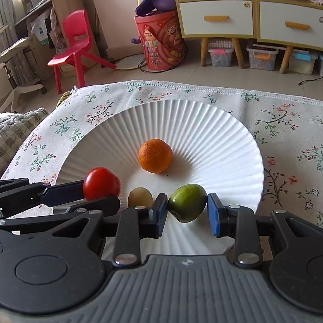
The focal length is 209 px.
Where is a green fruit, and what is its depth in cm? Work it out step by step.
Location: (187, 206)
Opposite edges: (174, 216), (203, 188)
Apparent size = √((203 - 174)² + (216 - 188)²) = 40 px
Actual size ≈ 2.8 cm
Depth = focal length · actual size / apparent size = 209 · 2.8 / 40 = 14.6 cm
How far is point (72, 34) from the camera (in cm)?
111.1
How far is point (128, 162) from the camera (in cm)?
23.3
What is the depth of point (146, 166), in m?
0.209
